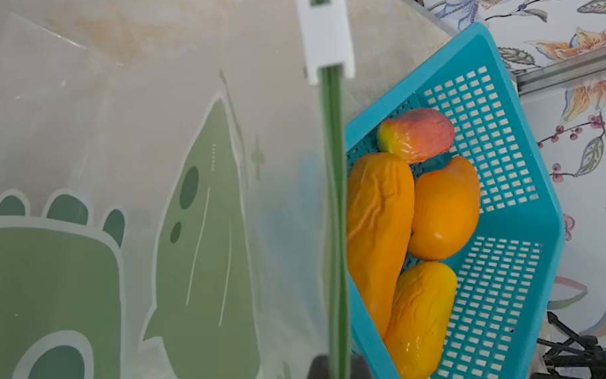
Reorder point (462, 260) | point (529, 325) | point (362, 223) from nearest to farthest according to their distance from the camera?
point (362, 223), point (529, 325), point (462, 260)

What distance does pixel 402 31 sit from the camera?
546mm

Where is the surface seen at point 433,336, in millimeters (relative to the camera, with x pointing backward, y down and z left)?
(-401, 117, -115)

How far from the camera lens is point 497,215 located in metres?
0.557

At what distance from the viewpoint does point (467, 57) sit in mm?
476

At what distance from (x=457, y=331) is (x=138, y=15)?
15.58 inches

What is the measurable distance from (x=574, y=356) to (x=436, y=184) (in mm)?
373

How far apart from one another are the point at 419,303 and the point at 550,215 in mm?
233

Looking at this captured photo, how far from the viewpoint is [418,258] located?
1.497 feet

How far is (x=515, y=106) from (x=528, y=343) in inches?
9.21

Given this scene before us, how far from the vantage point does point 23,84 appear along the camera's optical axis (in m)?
0.269

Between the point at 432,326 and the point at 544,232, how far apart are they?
0.223 meters

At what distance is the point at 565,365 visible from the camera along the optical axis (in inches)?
24.81

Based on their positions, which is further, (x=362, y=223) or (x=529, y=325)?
(x=529, y=325)

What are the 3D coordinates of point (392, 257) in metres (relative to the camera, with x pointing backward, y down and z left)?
(-0.357, 0.048, -0.072)

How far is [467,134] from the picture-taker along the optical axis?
532mm

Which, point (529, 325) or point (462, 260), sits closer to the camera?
point (529, 325)

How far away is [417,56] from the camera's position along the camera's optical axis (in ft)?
1.838

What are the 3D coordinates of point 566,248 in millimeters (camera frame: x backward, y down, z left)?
(-759, 93, -457)

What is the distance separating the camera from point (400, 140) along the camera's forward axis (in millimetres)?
438

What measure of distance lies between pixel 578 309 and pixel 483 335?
16.07 inches

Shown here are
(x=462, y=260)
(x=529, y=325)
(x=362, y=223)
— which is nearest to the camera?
(x=362, y=223)
